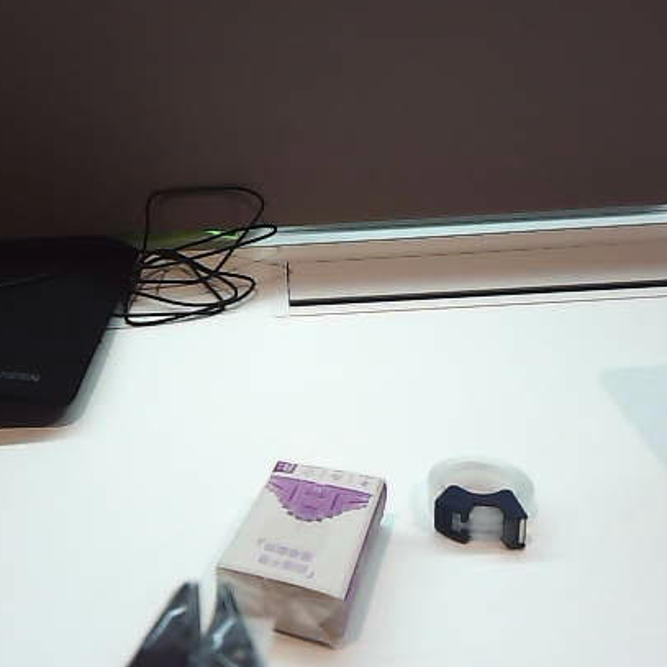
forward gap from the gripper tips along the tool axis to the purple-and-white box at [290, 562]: 145 mm
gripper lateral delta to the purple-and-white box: right: 13 mm
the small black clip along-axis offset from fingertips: 192 mm
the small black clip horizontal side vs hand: right
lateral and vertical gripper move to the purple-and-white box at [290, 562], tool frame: right: 13 mm and down: 149 mm
